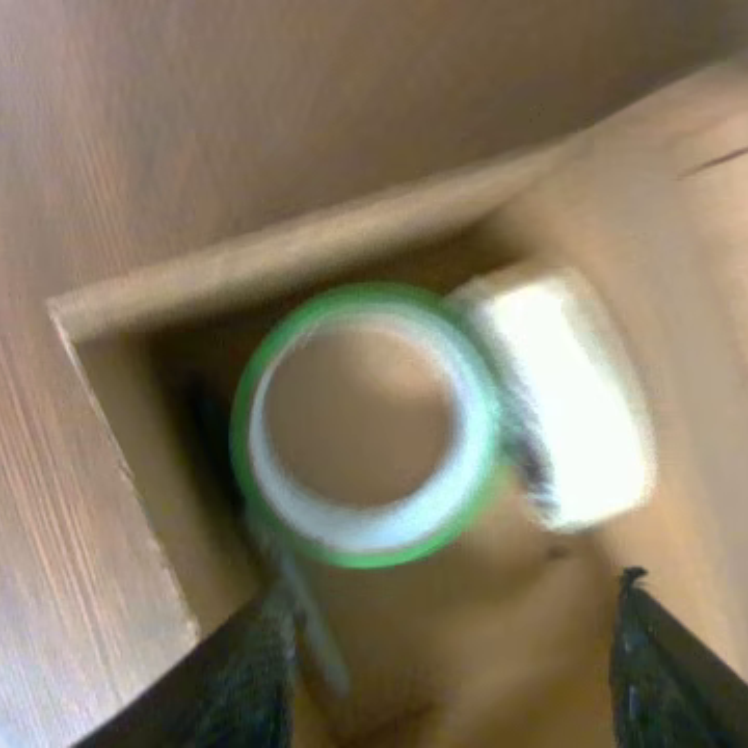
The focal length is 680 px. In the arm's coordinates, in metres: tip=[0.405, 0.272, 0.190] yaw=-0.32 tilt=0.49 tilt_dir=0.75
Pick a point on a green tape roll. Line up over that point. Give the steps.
Green tape roll: at (362, 539)
Where the gripper would land: (340, 453)
Gap right in the picture ≈ 0.006 m
Gap up in the picture ≈ -0.028 m
Picture right, in the arm's axes = (cos(yaw), sin(yaw)) = (cos(-0.32), sin(-0.32)) = (0.949, -0.315)
Picture up, in the arm's axes = (-sin(yaw), cos(yaw)) = (0.315, 0.949)
Move = gap right × picture right + gap up × picture up = 0.006 × (0.949, -0.315) + (-0.028) × (0.315, 0.949) = (-0.003, -0.028) m
Target = tip + move = (0.405, 0.272) + (-0.003, -0.028) = (0.402, 0.244) m
Length of the move = √((-0.003)² + (-0.028)²) = 0.028 m
Lined up to begin with (within 0.02 m)? 0.028 ≥ 0.02, so no
